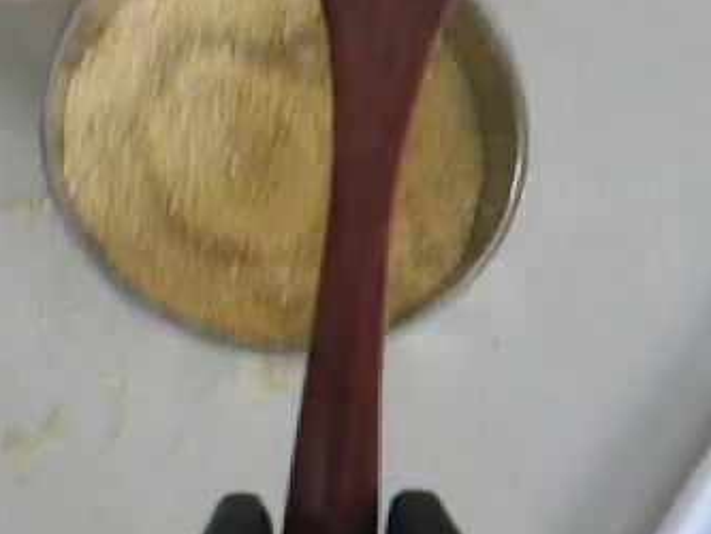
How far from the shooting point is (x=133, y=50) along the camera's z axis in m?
0.31

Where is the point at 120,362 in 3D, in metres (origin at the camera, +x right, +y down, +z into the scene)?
(-0.077, 0.031, 0.342)

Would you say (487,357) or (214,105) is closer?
(214,105)

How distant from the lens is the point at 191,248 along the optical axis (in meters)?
0.31

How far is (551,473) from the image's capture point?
1.174ft

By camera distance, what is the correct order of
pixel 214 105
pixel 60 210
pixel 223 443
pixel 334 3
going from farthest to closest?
pixel 223 443, pixel 214 105, pixel 60 210, pixel 334 3

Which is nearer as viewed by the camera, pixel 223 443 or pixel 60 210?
pixel 60 210

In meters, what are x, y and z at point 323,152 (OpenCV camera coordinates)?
(-0.010, -0.035, 0.320)

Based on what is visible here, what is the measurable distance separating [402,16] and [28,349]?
0.25 m

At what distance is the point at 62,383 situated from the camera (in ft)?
1.11

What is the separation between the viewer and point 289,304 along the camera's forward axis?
305 millimetres

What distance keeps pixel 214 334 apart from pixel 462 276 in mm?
72

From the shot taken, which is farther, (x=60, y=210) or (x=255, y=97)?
(x=255, y=97)

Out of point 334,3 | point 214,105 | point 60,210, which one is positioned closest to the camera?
point 334,3

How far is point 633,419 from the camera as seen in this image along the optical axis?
36.4cm

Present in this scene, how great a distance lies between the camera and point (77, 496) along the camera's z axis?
336 millimetres

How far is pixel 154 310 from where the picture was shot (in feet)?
0.95

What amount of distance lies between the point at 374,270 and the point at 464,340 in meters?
0.25

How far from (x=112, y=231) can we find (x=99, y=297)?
2.05 inches

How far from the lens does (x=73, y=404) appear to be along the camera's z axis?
1.112 feet

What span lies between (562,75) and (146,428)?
0.19m

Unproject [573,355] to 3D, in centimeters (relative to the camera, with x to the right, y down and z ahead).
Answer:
(7.5, 3.1, 36.4)

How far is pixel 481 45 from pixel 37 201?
0.15 metres
